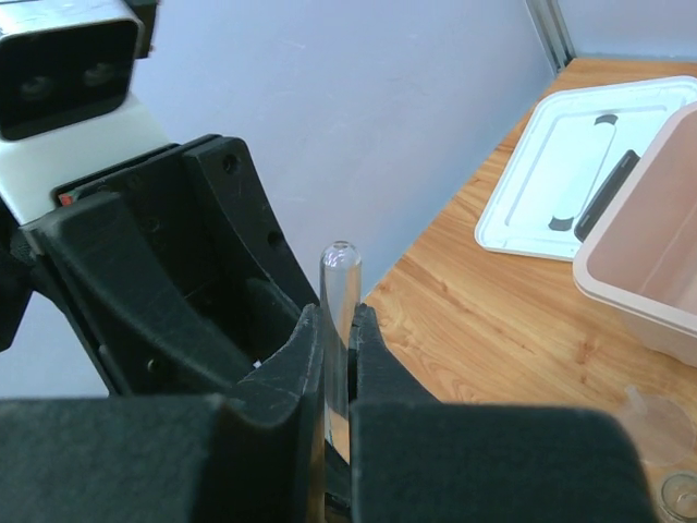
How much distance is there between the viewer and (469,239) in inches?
26.63

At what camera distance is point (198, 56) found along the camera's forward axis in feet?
1.793

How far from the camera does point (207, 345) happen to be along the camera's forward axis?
0.146 meters

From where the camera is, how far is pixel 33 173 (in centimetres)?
14.8

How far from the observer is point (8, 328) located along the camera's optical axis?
0.704ft

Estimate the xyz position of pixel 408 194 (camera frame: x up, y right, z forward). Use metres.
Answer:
(0.110, 0.101, 0.769)

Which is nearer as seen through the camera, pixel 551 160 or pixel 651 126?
pixel 651 126

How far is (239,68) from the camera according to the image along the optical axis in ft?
1.875

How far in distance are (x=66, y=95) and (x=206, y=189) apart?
0.159ft

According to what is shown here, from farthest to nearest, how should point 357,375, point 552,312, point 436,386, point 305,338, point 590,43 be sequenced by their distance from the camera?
point 590,43
point 436,386
point 552,312
point 305,338
point 357,375

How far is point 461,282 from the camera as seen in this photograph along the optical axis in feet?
2.101

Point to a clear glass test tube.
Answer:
(340, 281)

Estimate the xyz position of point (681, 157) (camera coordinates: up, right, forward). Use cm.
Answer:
(9.6, 30.7, 41.7)

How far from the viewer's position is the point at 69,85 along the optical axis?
0.139 metres

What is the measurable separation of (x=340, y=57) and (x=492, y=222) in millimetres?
309

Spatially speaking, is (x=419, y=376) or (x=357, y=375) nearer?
(x=357, y=375)

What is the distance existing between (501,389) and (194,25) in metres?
0.538

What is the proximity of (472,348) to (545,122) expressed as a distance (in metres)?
0.376
